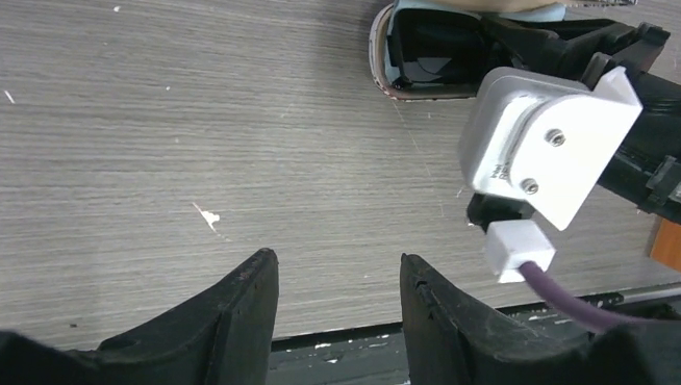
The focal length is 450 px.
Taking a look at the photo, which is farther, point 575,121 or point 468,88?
point 468,88

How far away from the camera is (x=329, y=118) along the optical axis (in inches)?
11.63

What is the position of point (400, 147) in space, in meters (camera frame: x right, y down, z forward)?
(0.043, -0.032, 0.324)

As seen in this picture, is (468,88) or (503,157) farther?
(468,88)

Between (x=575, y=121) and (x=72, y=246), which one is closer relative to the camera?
(x=575, y=121)

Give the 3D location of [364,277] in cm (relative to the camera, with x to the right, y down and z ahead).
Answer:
(1.9, 6.6, 34.9)

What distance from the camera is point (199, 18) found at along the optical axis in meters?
0.248

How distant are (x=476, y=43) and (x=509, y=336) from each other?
238 millimetres

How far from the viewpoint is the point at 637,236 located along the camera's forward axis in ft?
1.537

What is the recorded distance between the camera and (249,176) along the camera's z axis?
0.288m

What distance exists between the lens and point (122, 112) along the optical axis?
0.249 metres

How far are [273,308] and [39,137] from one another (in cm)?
18.3

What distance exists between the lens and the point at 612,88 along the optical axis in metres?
0.155

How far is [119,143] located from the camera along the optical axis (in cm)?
25.4

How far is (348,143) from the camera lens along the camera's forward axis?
307 mm

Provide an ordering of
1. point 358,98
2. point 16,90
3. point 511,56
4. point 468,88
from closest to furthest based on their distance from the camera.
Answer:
point 16,90 → point 511,56 → point 468,88 → point 358,98

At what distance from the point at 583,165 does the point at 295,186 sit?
188mm

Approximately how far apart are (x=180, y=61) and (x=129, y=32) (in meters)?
0.028

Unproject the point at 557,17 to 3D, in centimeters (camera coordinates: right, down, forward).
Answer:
(13.0, -10.5, 26.9)

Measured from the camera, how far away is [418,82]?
0.271 metres

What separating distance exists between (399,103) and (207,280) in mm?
177

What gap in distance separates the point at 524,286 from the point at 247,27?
1.110ft

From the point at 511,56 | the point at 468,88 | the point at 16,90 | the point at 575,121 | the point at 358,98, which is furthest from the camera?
the point at 358,98
